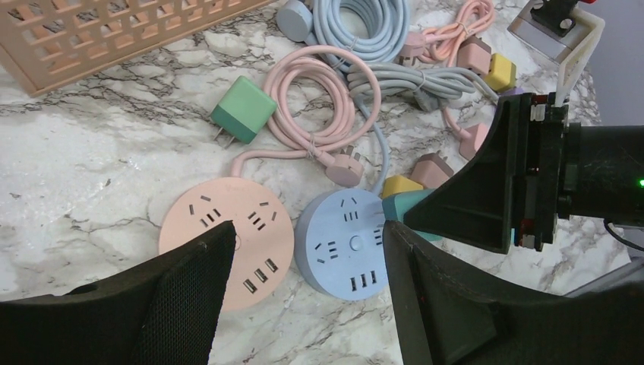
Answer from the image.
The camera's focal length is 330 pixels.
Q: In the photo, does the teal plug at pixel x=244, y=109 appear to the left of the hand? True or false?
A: True.
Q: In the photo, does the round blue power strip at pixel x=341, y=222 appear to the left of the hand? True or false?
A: False.
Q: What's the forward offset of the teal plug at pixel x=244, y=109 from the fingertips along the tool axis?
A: 5.8 in.
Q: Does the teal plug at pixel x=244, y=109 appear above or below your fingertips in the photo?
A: Above.
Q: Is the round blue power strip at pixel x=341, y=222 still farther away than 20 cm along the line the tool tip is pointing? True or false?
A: False.
